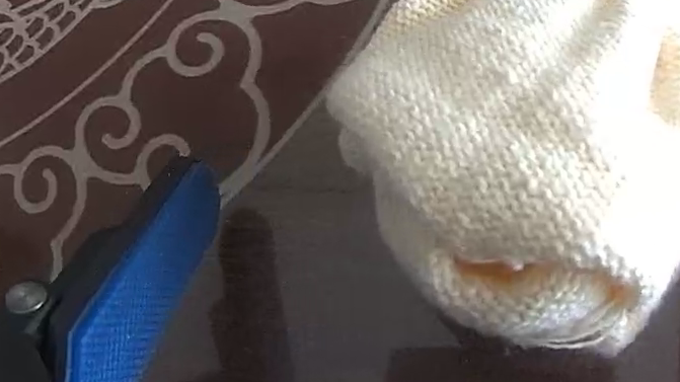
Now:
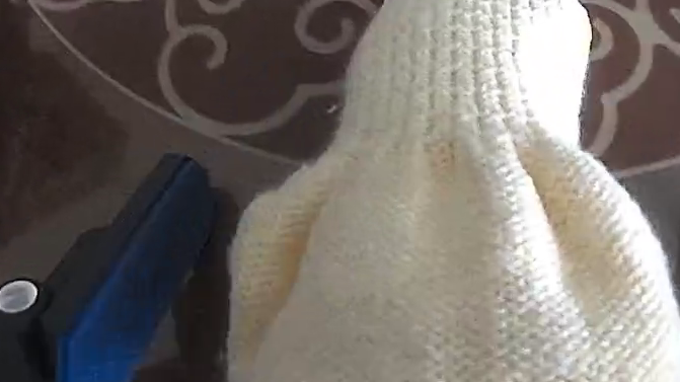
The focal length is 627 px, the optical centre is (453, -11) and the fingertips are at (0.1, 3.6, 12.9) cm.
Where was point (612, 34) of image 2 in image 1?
[56, 180]
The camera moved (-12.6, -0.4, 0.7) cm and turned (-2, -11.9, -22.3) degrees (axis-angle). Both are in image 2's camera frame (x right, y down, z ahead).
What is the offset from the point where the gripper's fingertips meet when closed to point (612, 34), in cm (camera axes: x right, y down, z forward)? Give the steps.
In image 1: (56, 180)
Lens distortion: too large to triangulate
Depth by eye ≈ 15.1 cm
Right of the camera = (x - centre x) · depth / focal length = (612 - 453) · 15.1 / 627 = 3.8 cm
Down from the camera = (y - centre y) · depth / focal length = (34 - (-11)) · 15.1 / 627 = 1.1 cm
From the fingertips = (right, down, depth) - fingertips = (3.8, 1.1, 15.1) - (0.1, 3.6, 12.9) = (3.7, -2.5, 2.2) cm
Between the fingers? no
